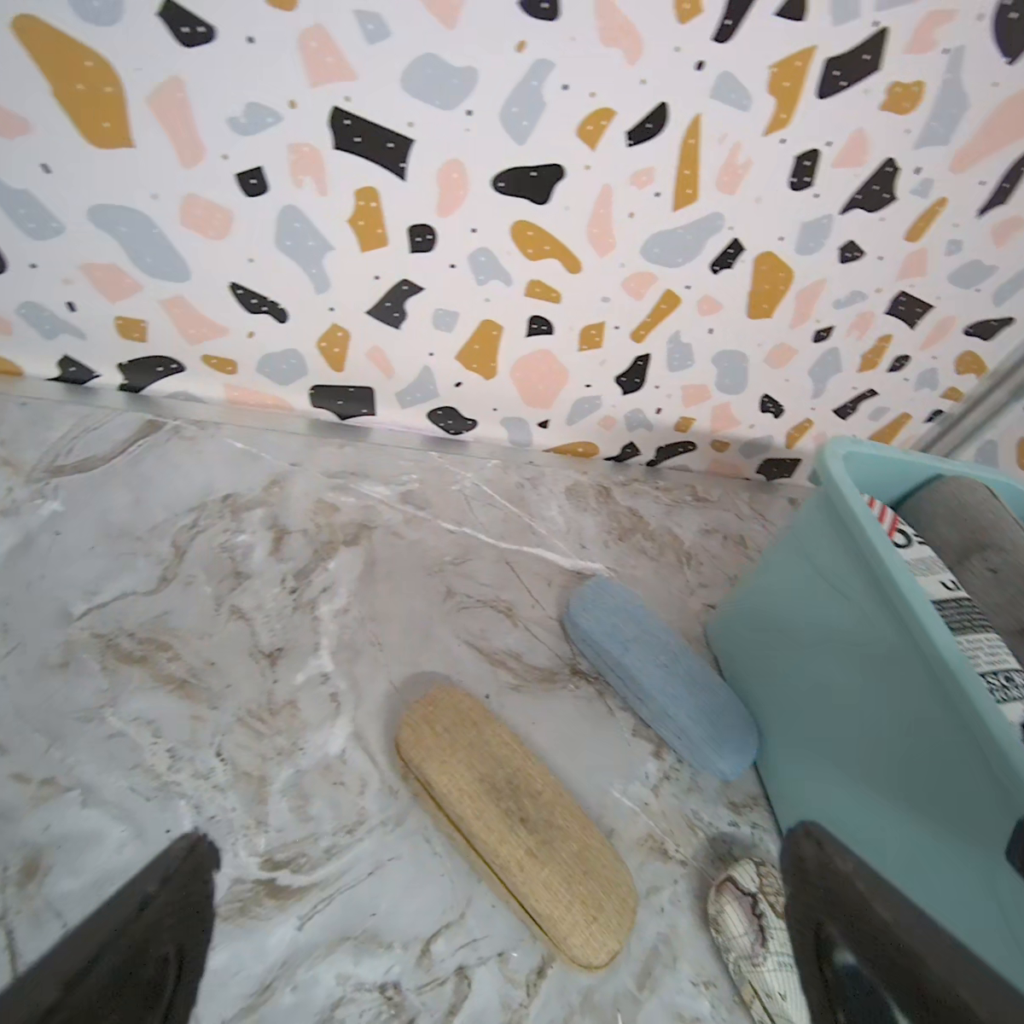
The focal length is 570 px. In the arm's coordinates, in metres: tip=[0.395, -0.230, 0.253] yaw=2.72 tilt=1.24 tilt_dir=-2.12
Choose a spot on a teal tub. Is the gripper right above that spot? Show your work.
Teal tub: at (893, 759)
Spot straight below the gripper: (321, 1012)
Gap right in the picture ≈ 0.270 m
Gap up in the picture ≈ 0.098 m
Picture right, in the arm's axes = (cos(yaw), sin(yaw)) = (cos(2.72), sin(2.72)) = (-0.912, 0.409)
Picture up, in the arm's axes = (-sin(yaw), cos(yaw)) = (-0.409, -0.912)
Move = gap right × picture right + gap up × picture up = 0.270 × (-0.912, 0.409) + 0.098 × (-0.409, -0.912) = (-0.286, 0.021) m
New position = tip + move = (0.395, -0.230) + (-0.286, 0.021) = (0.109, -0.209) m
Length of the move = √((-0.286)² + 0.021²) = 0.287 m
Lined up (within 0.02 m)? 0.287 ≥ 0.02, so no
